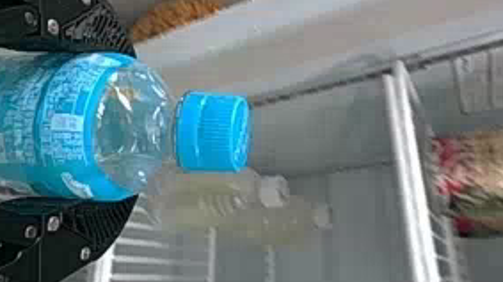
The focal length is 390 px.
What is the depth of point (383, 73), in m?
0.328
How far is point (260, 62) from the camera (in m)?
0.318
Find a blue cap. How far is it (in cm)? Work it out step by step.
Location: (214, 126)
Opposite edges: (213, 94), (213, 171)
Span in pixels = 171 - 94 = 77 px
True span: about 3.0 cm
Distance from the camera = focal length * true span / span in pixels = 390 * 3.0 / 77 = 15.2 cm
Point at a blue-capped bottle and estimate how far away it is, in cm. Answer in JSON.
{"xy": [66, 125], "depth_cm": 13.2}
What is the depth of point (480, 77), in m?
0.343
